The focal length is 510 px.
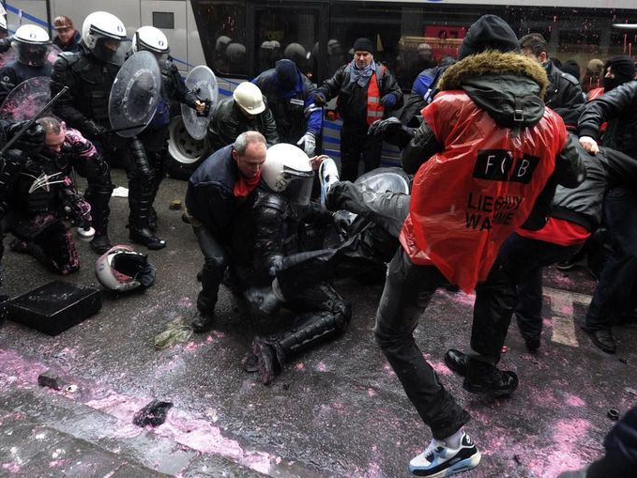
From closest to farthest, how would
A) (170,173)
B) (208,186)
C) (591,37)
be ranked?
(208,186), (591,37), (170,173)

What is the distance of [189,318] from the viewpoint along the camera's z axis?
3.71 meters

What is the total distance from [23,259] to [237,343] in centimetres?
240

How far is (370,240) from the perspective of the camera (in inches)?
143

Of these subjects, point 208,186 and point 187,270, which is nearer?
point 208,186

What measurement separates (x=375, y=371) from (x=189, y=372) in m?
1.14

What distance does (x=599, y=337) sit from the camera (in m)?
3.57

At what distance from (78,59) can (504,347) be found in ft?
14.2

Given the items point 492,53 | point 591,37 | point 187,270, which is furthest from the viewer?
point 591,37

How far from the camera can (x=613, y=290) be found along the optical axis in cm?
349

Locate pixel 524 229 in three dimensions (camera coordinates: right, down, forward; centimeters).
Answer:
(107, -5, 265)

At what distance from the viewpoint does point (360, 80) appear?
18.2ft

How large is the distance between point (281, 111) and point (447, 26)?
204 cm

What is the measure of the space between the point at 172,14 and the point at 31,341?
478 cm

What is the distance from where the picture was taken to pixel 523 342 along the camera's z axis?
140 inches

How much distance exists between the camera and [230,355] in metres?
3.30

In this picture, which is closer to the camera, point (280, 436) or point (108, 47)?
point (280, 436)

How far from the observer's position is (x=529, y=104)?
1876 millimetres

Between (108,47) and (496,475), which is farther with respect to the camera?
(108,47)

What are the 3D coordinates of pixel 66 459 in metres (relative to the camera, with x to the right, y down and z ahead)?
(-1.14, 1.00, 2.31)

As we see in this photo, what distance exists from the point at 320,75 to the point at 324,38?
41 cm

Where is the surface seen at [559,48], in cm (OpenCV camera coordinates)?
(256, -202, 544)

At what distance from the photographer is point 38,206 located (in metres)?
3.95
